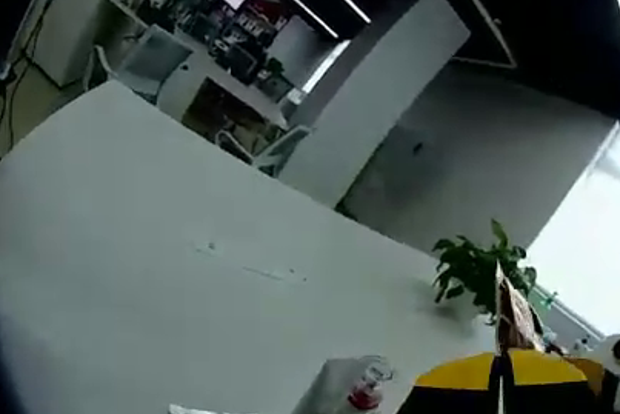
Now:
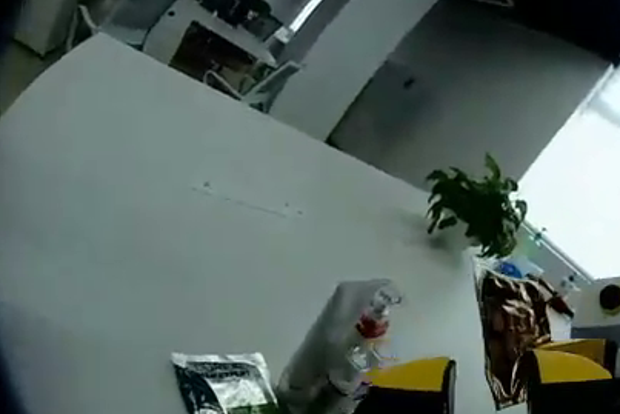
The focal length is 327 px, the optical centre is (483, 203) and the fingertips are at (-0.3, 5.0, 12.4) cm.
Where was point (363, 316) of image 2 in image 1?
[355, 389]
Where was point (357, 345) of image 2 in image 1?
out of view
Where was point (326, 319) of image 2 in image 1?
[315, 393]
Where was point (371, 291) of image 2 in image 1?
[362, 368]
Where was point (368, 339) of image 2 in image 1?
[361, 411]
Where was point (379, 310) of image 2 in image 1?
[371, 384]
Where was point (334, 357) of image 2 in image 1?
out of view
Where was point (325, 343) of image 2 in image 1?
out of view
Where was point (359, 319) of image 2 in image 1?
[350, 392]
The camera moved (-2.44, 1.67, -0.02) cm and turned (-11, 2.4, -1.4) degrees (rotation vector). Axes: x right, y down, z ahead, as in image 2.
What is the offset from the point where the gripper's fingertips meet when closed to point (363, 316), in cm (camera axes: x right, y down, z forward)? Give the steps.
In image 1: (355, 389)
Lens distortion: too large to triangulate
Depth ~ 28.6 cm
Right of the camera ~ -11.5 cm
Down from the camera ~ 10.9 cm
Offset = (right, down, depth) - fingertips = (-11.5, 10.9, 28.6) - (-0.3, 5.0, 12.4) = (-11.2, 5.9, 16.2) cm
Between the fingers? no
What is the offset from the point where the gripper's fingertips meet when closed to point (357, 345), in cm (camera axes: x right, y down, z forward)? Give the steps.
In image 1: out of view, so can't triangulate
Depth ~ 27.0 cm
Right of the camera ~ -11.8 cm
Down from the camera ~ 13.4 cm
Offset = (right, down, depth) - fingertips = (-11.8, 13.4, 27.0) - (-0.3, 5.0, 12.4) = (-11.5, 8.4, 14.6) cm
Between the fingers? no
